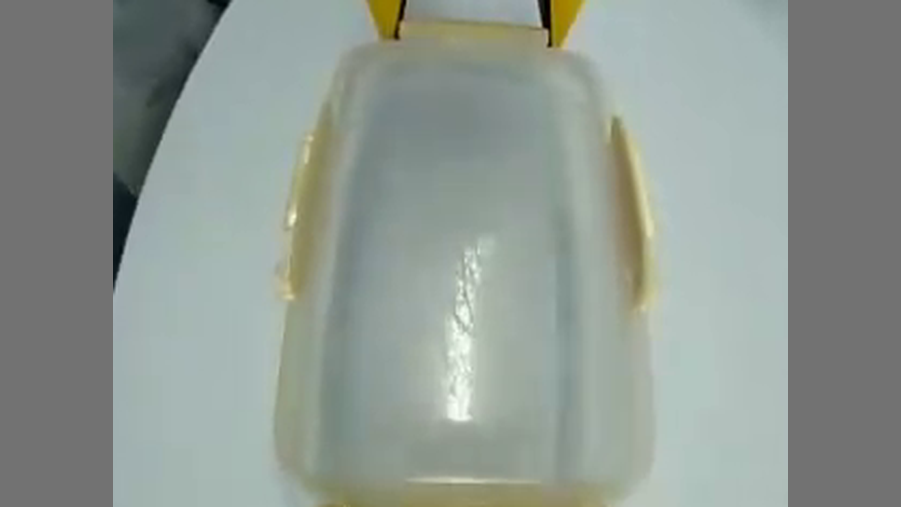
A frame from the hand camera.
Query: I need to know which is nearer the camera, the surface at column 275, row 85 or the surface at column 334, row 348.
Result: I'd say the surface at column 334, row 348.
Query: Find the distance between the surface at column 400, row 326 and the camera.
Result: Maybe 17.7 centimetres.
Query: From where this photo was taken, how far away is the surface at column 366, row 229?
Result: 19.6 centimetres from the camera.
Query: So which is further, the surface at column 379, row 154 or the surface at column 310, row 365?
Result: The surface at column 379, row 154 is farther.
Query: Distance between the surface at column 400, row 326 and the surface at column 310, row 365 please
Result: They're about 4.0 centimetres apart.
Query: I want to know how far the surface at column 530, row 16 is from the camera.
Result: 29.4 centimetres or so.
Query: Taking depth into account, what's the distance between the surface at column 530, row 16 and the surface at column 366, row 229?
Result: I'd say 21.0 centimetres.
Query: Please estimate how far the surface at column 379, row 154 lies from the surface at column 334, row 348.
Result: 9.3 centimetres or so.
